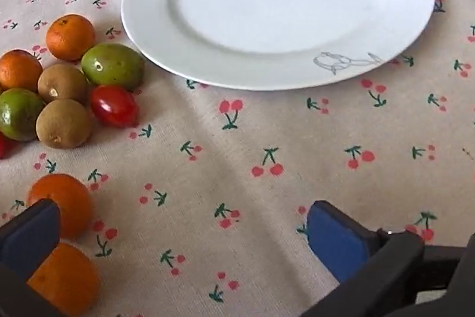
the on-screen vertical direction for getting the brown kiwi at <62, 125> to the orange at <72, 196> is down
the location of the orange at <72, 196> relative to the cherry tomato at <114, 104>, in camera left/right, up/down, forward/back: 1 cm to the left, 4 cm down and 4 cm back
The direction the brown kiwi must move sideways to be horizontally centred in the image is right.
